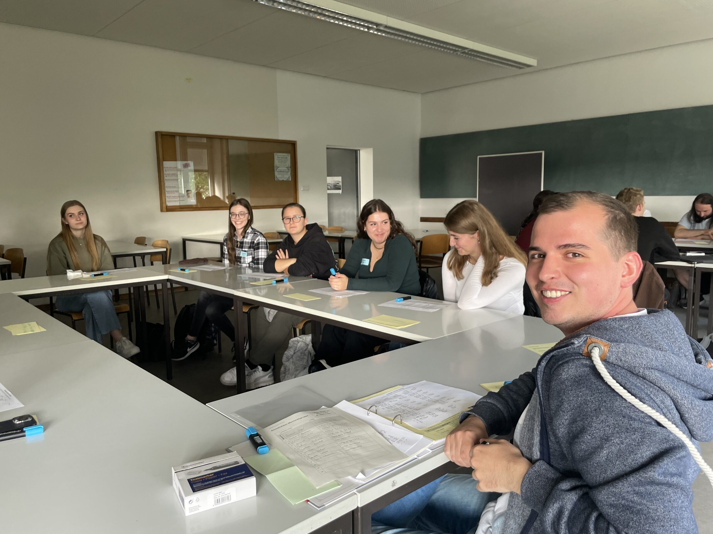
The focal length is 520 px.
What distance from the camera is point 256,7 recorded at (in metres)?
5.08

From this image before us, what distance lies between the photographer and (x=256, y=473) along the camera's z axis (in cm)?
101

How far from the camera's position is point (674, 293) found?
16.4ft

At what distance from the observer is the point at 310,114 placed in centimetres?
805

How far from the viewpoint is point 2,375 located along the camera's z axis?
160cm

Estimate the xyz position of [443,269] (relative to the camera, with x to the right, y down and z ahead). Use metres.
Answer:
(0.47, 0.01, 2.79)

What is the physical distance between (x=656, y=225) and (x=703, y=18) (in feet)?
10.5

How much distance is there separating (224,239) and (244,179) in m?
3.09

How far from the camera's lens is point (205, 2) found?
4.89 meters

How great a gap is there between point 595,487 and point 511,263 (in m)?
1.79

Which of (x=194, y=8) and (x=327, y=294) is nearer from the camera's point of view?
(x=327, y=294)

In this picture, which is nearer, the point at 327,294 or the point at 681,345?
the point at 681,345

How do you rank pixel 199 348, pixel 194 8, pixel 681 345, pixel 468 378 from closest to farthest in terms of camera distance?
1. pixel 681 345
2. pixel 468 378
3. pixel 199 348
4. pixel 194 8

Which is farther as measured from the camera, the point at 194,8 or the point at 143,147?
the point at 143,147

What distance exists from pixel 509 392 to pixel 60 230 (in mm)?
6034

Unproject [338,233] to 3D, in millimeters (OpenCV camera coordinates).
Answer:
(-246, -463, 7184)

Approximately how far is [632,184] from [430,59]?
3.26 metres

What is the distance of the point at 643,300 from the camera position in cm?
281

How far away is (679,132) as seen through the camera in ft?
21.6

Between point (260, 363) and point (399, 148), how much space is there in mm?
6726

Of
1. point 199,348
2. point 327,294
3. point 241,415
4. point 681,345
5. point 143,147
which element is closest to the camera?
point 681,345

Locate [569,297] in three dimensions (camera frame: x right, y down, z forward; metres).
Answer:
(0.40, 0.06, 0.97)

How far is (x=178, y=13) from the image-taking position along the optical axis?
17.0 feet
